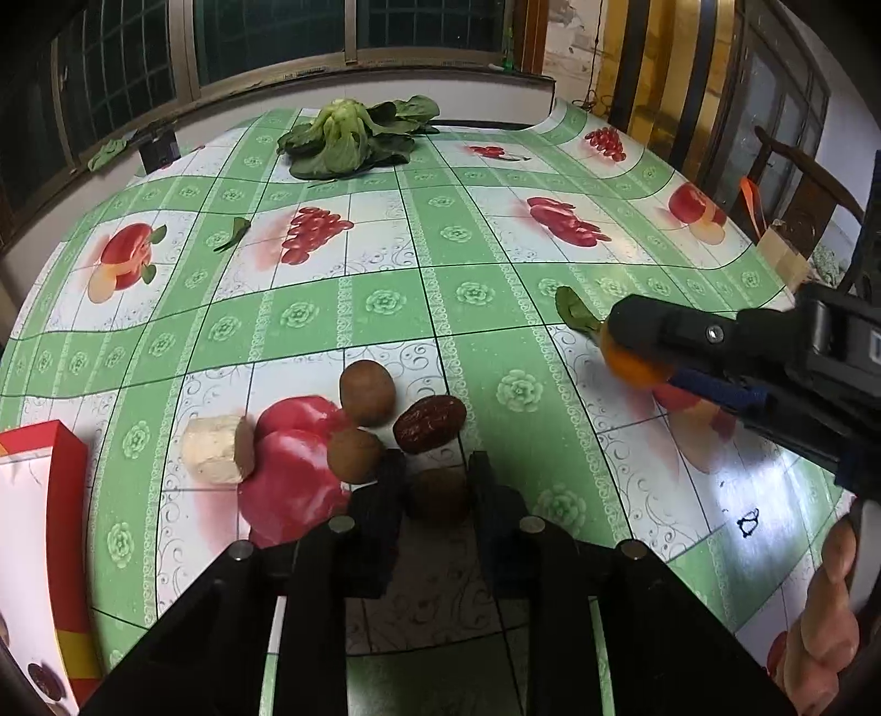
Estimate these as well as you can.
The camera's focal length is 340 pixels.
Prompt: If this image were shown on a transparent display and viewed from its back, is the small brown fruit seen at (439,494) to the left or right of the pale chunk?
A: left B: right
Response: A

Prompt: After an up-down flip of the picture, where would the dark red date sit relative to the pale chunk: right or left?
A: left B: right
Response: B

